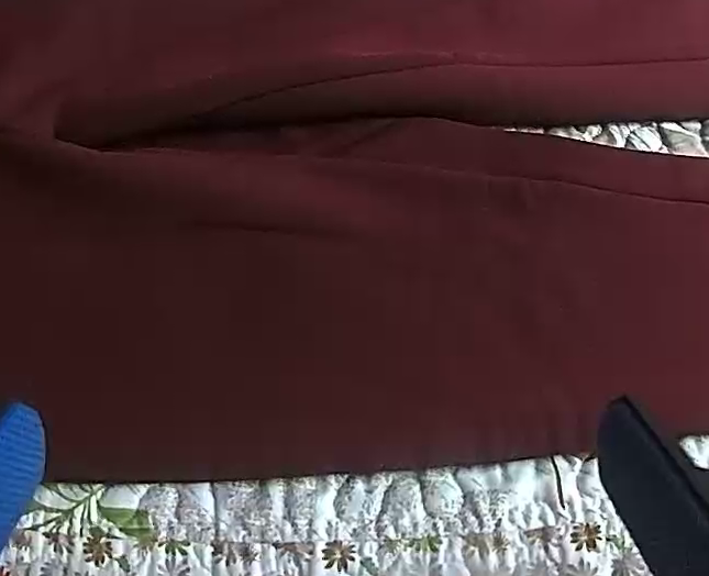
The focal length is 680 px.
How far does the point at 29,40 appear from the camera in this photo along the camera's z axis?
37.5 cm

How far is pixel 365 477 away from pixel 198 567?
0.260ft

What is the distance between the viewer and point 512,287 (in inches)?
12.15

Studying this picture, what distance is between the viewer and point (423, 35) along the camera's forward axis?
1.218 ft

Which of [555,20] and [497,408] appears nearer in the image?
[497,408]

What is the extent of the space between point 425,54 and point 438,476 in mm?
225

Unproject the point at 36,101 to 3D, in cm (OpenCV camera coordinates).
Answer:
(-18.4, -10.5, 35.0)

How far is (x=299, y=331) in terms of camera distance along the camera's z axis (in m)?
0.301

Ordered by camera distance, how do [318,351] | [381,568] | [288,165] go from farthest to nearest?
[288,165], [318,351], [381,568]

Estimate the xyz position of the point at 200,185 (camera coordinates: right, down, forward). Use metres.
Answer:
(-0.078, -0.051, 0.333)

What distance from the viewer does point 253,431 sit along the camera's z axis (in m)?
0.280

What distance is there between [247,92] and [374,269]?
0.120m

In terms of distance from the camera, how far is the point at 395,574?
0.832 feet

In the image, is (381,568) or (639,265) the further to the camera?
(639,265)

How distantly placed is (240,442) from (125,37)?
0.821 feet

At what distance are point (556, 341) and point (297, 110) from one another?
17.8 cm

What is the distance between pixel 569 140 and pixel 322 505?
0.227 metres

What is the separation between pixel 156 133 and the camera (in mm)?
347

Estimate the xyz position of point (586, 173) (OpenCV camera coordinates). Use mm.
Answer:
(123, -59, 338)

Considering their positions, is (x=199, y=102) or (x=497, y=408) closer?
(x=497, y=408)

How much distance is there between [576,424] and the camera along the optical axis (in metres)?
0.277

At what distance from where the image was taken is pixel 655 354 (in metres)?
0.289

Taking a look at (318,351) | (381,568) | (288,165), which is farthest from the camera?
(288,165)
